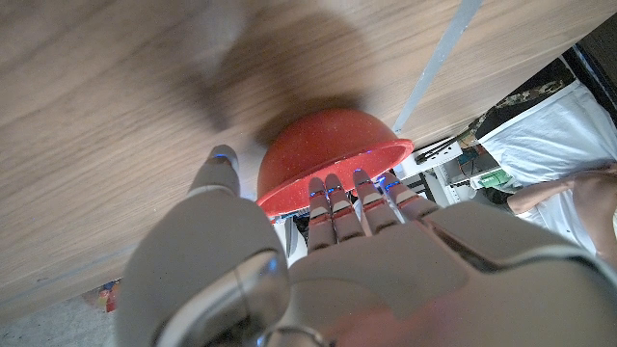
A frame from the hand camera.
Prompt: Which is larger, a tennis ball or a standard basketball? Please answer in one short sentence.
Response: A standard basketball is larger than a tennis ball.

Prompt: Could you estimate how far the spot at x=333, y=25 is from the camera (inches)?
Response: ~4.4 inches

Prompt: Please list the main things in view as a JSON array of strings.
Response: ["robotic hand", "red bowl", "wood-grain surface", "person in a white garment"]

Prompt: Where along the depth axis is the spot at x=260, y=129, counting from the camera (inches)?
Response: ~6.9 inches

Prompt: How far does the spot at x=539, y=54 sit from the bowl seen at x=328, y=149 (inches)?
Response: ~11.7 inches

Prompt: Out of the bowl seen at x=328, y=149 and the spot at x=75, y=211, which one is the farther away?
Response: the spot at x=75, y=211

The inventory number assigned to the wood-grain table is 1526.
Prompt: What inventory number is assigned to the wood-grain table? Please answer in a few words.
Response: Inventory number 1526.

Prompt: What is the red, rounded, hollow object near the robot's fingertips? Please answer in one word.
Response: Bowl

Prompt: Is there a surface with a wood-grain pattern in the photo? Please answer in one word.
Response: Yes

